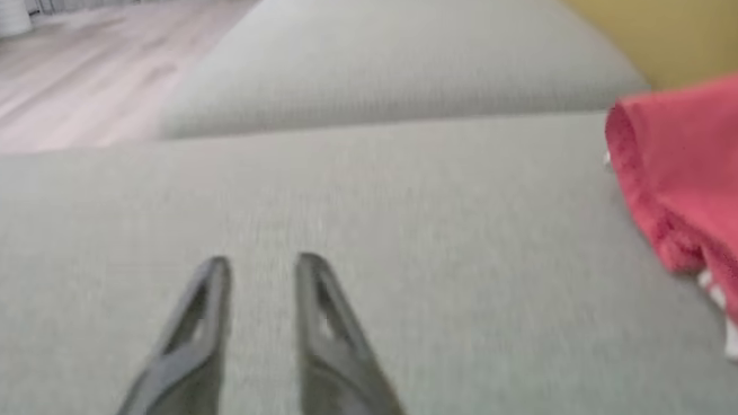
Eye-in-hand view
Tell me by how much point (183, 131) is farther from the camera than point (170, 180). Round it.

0.26 metres

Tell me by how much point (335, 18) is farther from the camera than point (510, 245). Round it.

0.51 metres

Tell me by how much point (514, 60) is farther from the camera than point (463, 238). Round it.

0.35 metres

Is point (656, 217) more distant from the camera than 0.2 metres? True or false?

True

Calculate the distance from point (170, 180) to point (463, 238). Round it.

0.19 metres

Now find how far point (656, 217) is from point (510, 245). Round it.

0.07 metres

